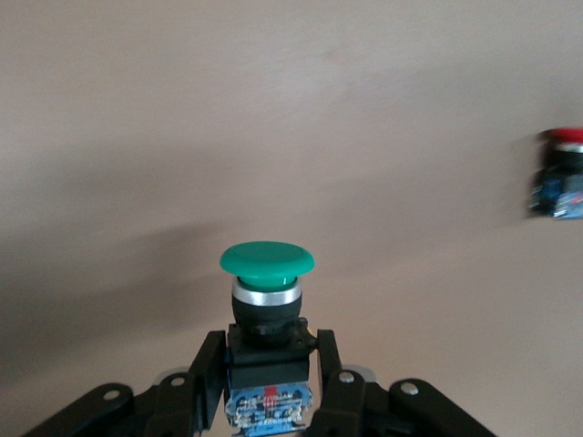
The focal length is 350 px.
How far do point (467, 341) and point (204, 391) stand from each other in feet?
1.04

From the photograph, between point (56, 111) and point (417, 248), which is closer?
point (56, 111)

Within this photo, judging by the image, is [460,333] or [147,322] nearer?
[147,322]

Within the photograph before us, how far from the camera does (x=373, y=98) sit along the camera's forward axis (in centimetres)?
26.7

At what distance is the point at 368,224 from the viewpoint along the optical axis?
0.29 metres

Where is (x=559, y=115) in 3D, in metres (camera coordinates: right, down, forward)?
(0.233, -0.092, 0.306)

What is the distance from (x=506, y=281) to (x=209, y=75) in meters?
0.33

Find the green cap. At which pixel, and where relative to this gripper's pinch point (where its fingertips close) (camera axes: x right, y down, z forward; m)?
(266, 258), offset (0.000, -0.044, -0.021)

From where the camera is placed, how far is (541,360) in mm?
385

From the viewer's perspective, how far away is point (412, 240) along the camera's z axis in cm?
30.7

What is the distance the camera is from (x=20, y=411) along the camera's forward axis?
268 mm

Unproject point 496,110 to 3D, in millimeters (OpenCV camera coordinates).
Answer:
(169, -91, 292)

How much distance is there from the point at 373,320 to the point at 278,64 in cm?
23.0

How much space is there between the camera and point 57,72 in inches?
8.58

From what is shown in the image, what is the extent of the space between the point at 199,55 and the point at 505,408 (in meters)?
0.47

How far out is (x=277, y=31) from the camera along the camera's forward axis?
240 millimetres

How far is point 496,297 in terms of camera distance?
1.136ft

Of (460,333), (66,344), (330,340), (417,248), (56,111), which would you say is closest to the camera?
(330,340)
